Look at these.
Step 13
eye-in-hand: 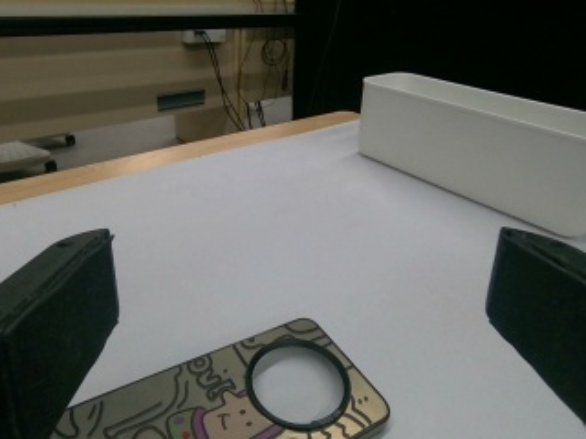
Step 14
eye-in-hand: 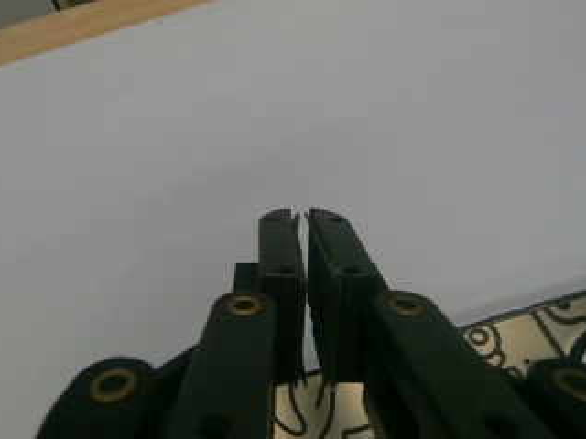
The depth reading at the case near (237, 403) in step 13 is 19.9 cm.
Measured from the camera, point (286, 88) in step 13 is 190.5 cm away.
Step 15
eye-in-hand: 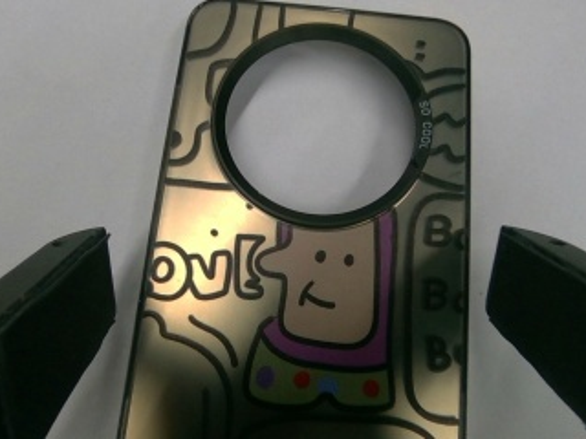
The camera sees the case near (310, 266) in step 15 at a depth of 9.9 cm.
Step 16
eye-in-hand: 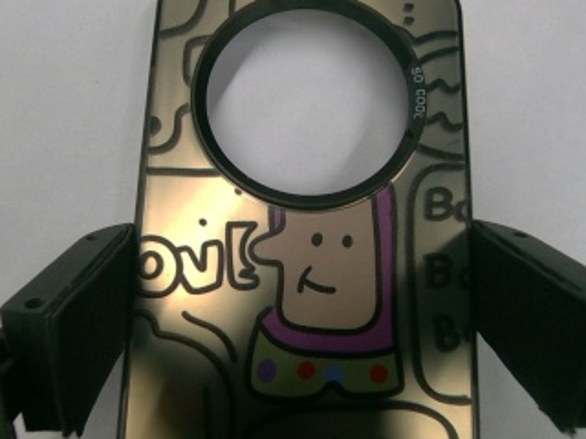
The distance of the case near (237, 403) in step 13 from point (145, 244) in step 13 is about 17.5 cm.
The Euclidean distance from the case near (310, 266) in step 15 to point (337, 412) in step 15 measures 3.4 cm.
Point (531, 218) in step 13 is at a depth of 40.5 cm.
